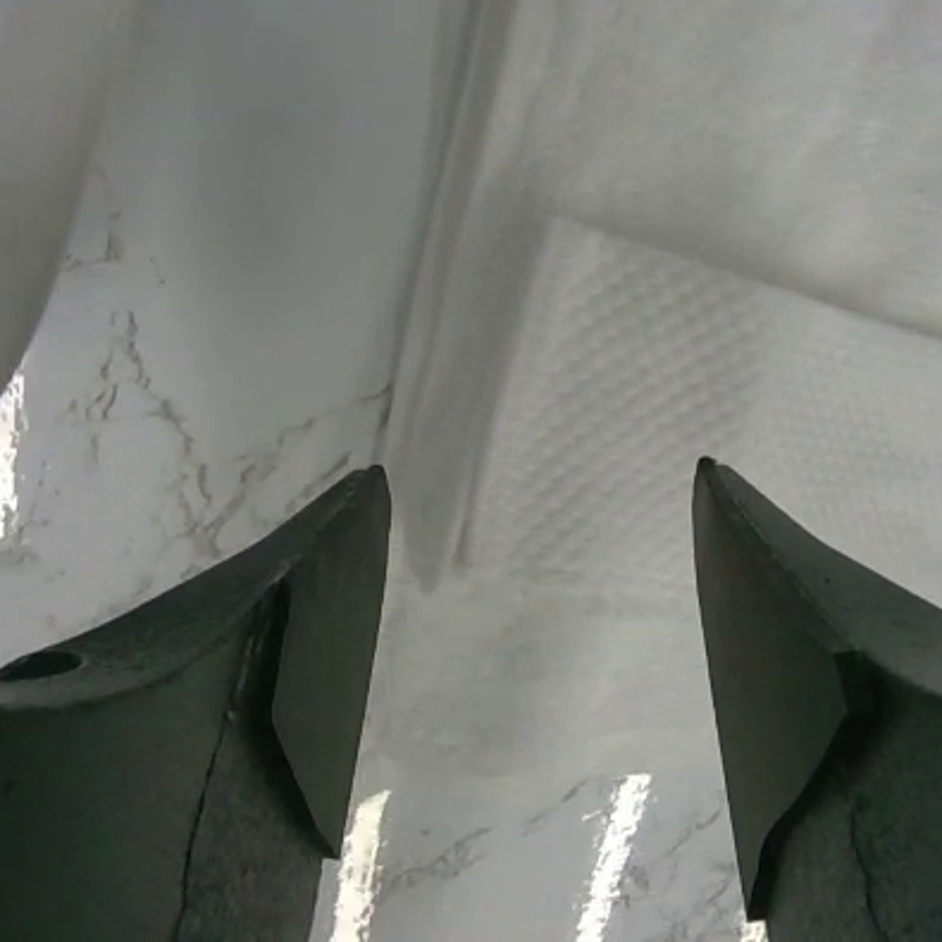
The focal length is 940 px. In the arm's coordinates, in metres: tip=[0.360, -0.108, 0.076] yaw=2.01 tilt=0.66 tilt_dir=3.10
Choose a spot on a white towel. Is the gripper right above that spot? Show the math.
White towel: at (916, 156)
Spot straight below the gripper: (443, 377)
Offset right in the image ≈ 0.114 m
Offset up in the image ≈ 0.045 m
Image right, in the arm's axes = (cos(yaw), sin(yaw)) = (cos(2.01), sin(2.01)) = (-0.425, 0.905)
Image up, in the arm's axes = (-sin(yaw), cos(yaw)) = (-0.905, -0.425)
Move = offset right * image right + offset up * image up = 0.114 * (-0.425, 0.905) + 0.045 * (-0.905, -0.425) = (-0.089, 0.084) m
Target = tip + move = (0.360, -0.108) + (-0.089, 0.084) = (0.271, -0.024) m
Length of the move = sqrt((-0.089)^2 + 0.084^2) = 0.122 m
Lined up (within 0.02 m)? 0.122 >= 0.02, so no
